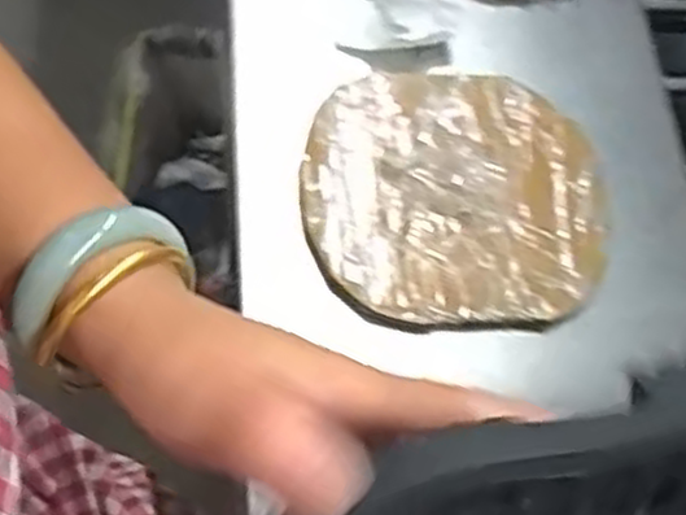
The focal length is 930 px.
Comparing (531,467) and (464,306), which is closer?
(531,467)

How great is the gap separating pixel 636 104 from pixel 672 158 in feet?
0.13

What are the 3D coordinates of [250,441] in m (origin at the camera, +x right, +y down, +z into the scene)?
(-0.024, 0.048, 0.241)

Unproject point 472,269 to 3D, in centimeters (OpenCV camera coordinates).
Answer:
(6.2, 0.6, 45.5)

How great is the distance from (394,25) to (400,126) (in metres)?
0.07

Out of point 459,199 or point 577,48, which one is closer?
point 459,199

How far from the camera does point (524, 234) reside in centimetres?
47.0

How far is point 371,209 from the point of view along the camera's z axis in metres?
0.46

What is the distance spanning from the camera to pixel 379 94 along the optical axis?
1.638 feet

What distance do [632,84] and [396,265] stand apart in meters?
0.20

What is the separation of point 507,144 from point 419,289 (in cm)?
10.2

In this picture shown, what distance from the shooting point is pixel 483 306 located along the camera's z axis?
44.7 cm

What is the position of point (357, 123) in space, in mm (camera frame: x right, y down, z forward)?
(7, -67, 479)

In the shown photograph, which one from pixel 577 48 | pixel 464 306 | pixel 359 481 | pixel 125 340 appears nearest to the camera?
pixel 359 481

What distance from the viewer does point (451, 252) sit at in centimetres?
45.5

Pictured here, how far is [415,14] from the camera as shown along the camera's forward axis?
1.700 ft

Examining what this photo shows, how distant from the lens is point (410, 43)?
0.52 metres

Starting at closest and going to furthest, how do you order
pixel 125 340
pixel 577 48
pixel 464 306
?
pixel 125 340
pixel 464 306
pixel 577 48

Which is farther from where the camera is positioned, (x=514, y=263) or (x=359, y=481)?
(x=514, y=263)

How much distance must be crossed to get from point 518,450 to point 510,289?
0.733 feet

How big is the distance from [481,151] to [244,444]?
0.28 m

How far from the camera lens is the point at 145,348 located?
276mm

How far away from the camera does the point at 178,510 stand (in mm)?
520
